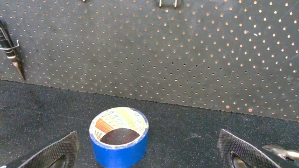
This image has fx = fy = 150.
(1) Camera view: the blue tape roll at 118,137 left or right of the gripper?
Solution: Left
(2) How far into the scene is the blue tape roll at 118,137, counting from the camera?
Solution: Roughly 27.8 cm
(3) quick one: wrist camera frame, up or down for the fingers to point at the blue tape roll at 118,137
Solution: Down
